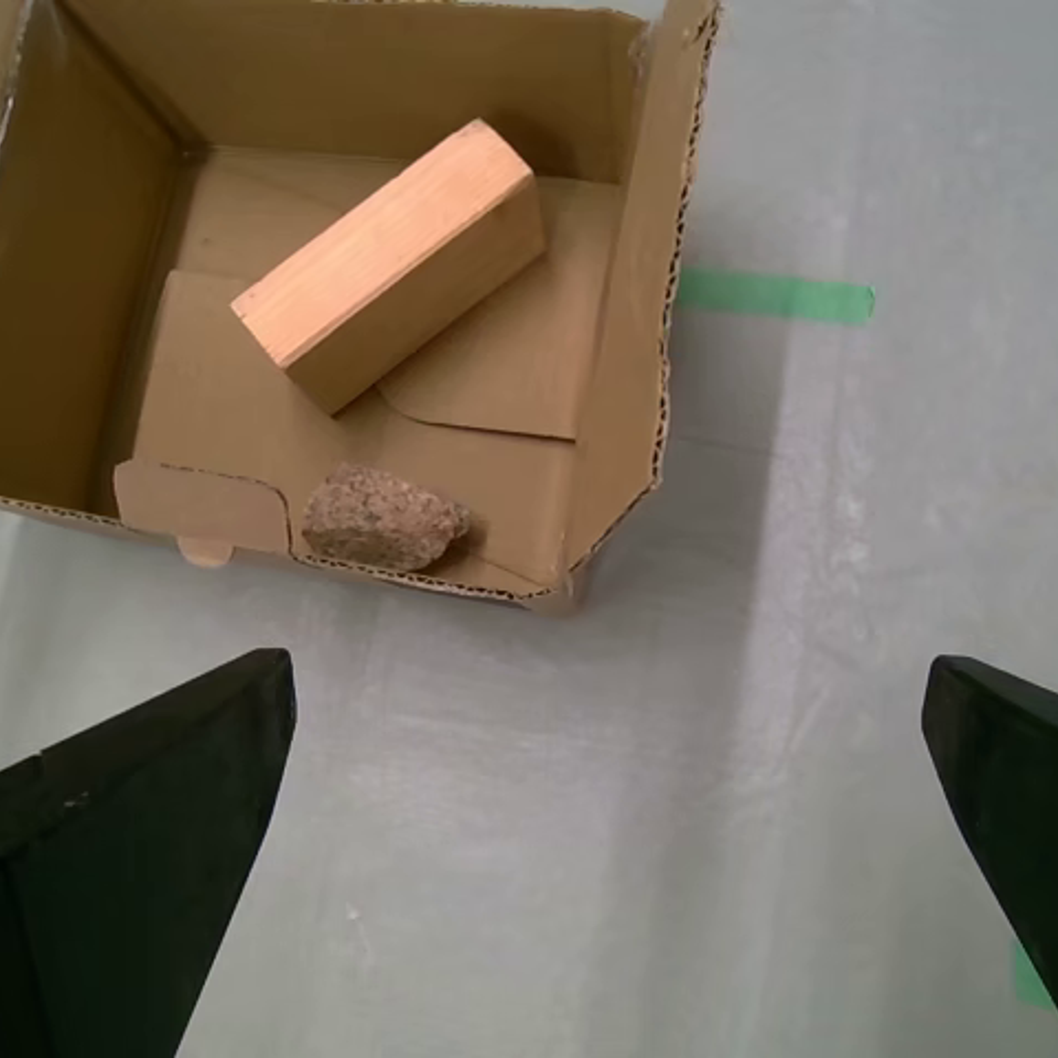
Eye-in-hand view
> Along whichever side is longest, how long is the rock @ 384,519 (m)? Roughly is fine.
My estimate is 0.07 m.
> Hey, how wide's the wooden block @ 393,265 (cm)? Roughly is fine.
That'd be about 6 cm.
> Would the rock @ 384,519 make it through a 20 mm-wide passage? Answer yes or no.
No.
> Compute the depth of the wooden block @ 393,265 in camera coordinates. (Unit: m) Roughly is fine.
Its depth is about 0.33 m.
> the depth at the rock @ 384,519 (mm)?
It's about 352 mm away.
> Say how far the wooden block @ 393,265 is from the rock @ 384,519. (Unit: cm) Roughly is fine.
Around 10 cm, point to point.
